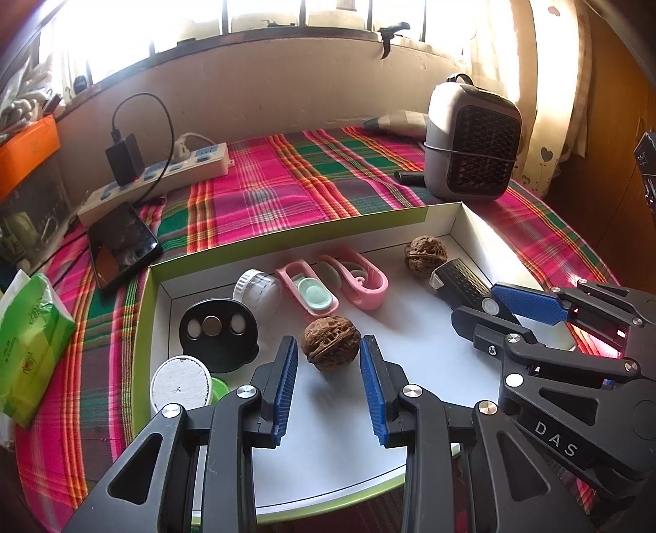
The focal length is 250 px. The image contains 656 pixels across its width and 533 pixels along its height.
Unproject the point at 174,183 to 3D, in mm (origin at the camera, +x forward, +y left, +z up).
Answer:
(267, 199, 124)

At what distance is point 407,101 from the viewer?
1.452 ft

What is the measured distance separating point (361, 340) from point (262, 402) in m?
0.057

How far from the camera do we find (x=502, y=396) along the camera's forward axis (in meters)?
0.069

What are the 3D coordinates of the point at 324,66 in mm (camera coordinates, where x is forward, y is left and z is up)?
(350, 6, 398)

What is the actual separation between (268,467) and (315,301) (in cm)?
9.1

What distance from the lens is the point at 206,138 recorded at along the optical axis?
34.0 cm

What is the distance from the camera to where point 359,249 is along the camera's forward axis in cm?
18.3

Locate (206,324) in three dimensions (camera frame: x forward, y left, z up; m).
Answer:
(0.117, 0.062, -0.023)

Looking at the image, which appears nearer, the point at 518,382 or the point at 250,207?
the point at 518,382

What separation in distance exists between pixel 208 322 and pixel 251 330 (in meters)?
0.024

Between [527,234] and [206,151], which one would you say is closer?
[527,234]

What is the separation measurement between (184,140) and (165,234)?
186 mm

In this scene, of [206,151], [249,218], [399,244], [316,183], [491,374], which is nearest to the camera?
[491,374]

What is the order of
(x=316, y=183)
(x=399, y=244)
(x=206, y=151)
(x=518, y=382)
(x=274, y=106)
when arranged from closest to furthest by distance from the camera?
1. (x=518, y=382)
2. (x=399, y=244)
3. (x=316, y=183)
4. (x=206, y=151)
5. (x=274, y=106)

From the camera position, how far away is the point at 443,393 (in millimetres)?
119

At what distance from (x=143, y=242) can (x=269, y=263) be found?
14.0 cm

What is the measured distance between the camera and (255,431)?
0.210 ft

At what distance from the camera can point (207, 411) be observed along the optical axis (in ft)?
0.229

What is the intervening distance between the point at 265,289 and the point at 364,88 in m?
0.486

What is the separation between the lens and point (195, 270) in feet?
0.485

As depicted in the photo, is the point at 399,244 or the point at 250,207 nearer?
the point at 399,244

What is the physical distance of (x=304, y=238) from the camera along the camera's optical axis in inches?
6.34
